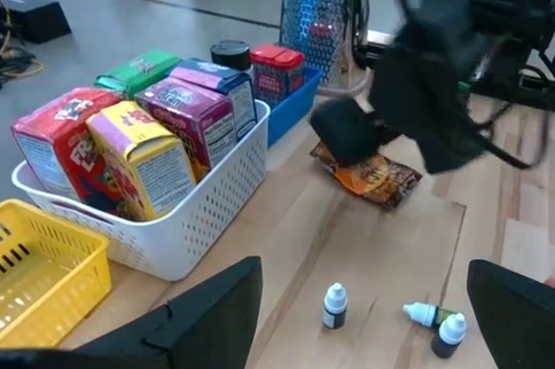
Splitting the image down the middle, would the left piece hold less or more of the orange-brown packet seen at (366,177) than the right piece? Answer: less
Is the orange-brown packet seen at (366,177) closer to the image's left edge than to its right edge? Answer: no
